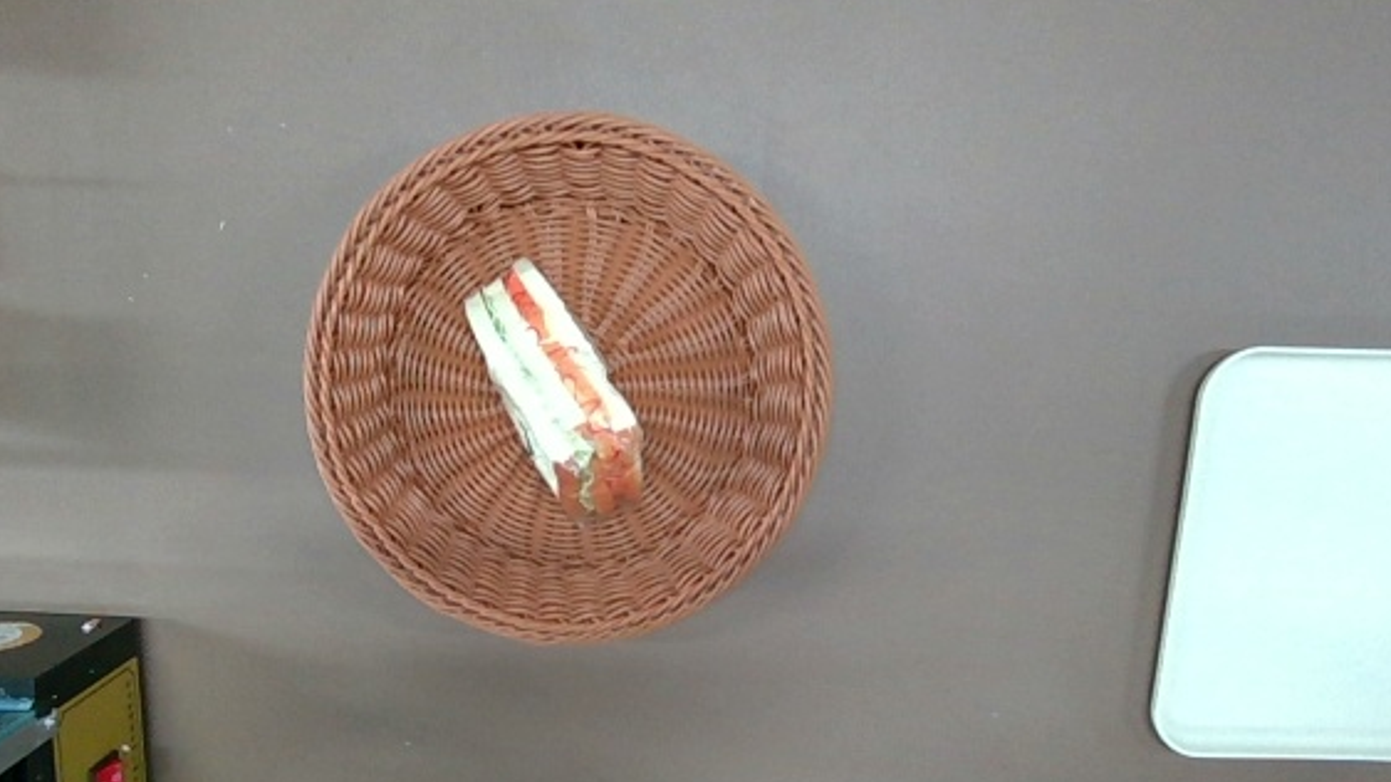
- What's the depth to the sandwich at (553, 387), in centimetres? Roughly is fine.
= 49
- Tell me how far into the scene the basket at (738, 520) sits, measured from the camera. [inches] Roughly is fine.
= 22
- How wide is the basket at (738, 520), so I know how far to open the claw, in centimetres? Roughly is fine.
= 29
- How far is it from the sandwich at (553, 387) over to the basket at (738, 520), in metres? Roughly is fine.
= 0.14
